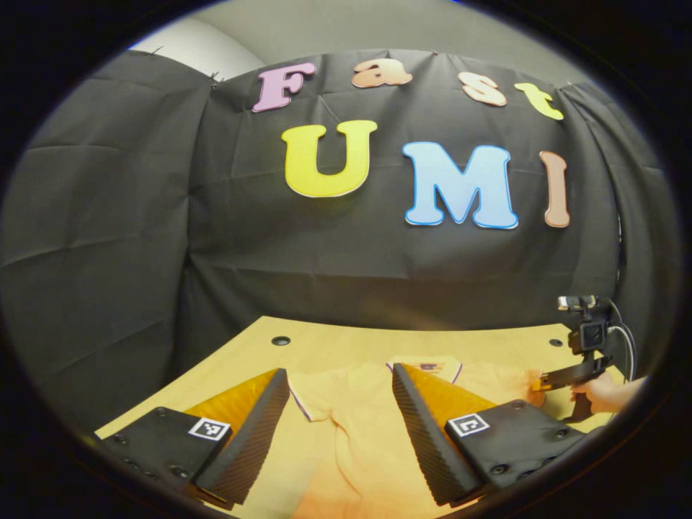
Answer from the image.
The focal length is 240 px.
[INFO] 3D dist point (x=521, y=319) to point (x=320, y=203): 35 inches
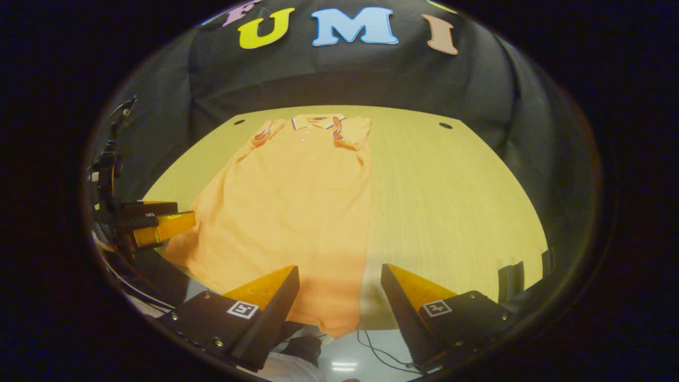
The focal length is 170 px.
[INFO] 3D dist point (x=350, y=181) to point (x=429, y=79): 26 inches
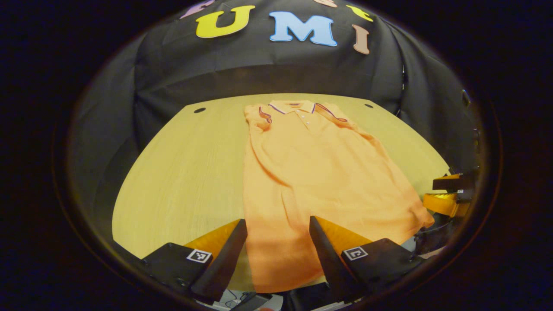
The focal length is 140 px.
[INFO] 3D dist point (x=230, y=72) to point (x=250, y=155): 23 inches
